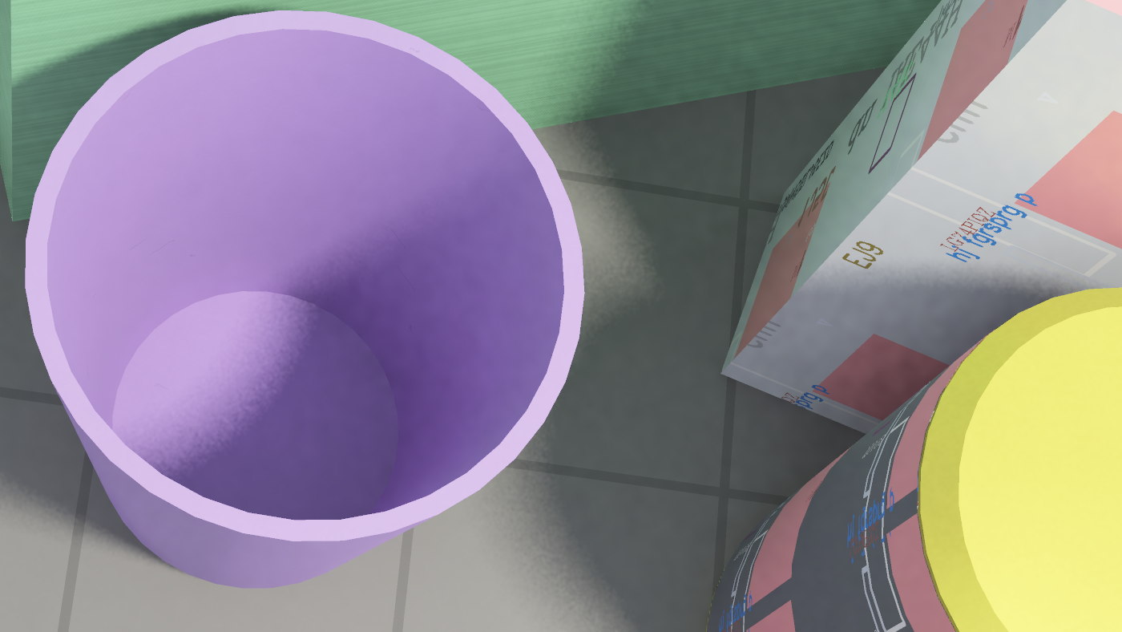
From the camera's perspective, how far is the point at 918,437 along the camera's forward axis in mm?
345

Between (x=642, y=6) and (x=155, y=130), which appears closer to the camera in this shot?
(x=155, y=130)

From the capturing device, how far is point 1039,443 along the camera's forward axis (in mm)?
340

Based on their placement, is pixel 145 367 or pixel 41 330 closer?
pixel 41 330

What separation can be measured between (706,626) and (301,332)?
89mm

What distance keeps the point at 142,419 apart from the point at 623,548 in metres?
0.089

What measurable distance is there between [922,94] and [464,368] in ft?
0.286

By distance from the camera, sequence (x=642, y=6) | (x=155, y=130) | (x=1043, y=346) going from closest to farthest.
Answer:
(x=1043, y=346) → (x=155, y=130) → (x=642, y=6)

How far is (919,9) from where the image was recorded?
46.5 centimetres

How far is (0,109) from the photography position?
0.423 meters

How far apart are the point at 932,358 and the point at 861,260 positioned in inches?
1.32

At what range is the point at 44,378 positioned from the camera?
440mm

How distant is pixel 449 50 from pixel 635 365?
74 mm

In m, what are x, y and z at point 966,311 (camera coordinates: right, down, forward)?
(0.065, -0.001, 0.403)

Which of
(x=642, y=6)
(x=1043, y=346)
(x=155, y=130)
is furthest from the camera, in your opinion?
(x=642, y=6)

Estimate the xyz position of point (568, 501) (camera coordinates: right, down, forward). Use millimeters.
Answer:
(1, 33, 452)

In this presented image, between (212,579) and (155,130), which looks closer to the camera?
(155,130)

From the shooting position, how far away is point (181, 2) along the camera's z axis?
0.376 meters

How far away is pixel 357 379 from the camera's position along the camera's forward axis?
447 mm

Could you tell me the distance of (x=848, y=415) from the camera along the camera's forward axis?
18.17 inches

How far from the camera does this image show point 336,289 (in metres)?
0.442

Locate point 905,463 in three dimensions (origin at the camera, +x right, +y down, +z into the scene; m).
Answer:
(0.048, 0.020, 0.348)

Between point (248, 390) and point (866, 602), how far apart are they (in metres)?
0.131
